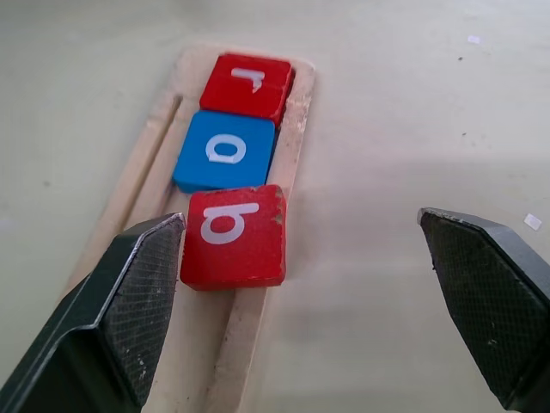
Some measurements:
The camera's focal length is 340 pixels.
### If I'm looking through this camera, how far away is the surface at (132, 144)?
138mm

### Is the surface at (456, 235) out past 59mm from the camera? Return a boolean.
true

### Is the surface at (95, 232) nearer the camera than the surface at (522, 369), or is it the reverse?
the surface at (522, 369)

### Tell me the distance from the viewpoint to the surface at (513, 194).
127mm

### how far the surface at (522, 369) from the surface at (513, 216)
78mm

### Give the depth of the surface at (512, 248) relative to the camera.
68mm

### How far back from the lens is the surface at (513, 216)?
123mm

